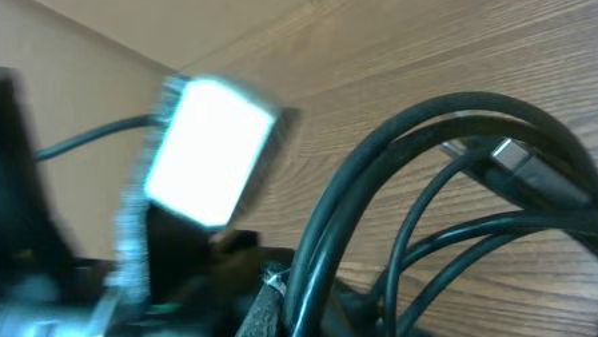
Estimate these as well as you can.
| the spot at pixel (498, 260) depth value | 13.0 inches |
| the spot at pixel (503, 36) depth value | 15.0 inches |
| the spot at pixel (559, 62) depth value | 13.3 inches |
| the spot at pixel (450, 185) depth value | 14.9 inches |
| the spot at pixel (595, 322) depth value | 10.8 inches |
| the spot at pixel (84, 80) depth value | 35.1 inches |
